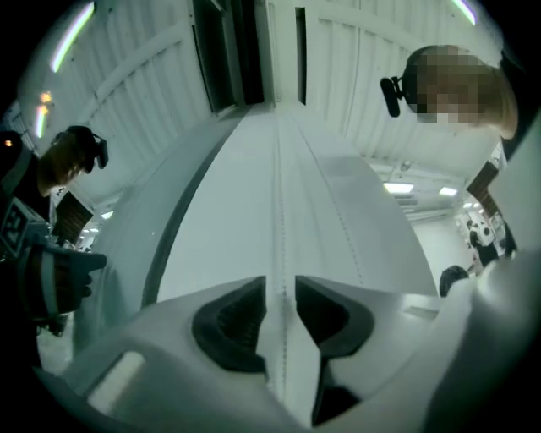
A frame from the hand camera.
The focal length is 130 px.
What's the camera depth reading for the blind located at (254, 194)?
6.9 inches
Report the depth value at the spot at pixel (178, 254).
5.2 inches
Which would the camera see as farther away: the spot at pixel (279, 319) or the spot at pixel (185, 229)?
The spot at pixel (185, 229)
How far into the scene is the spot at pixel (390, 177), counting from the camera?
58.2 inches
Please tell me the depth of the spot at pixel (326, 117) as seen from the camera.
43.0 inches
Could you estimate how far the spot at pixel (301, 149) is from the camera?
9.9 inches
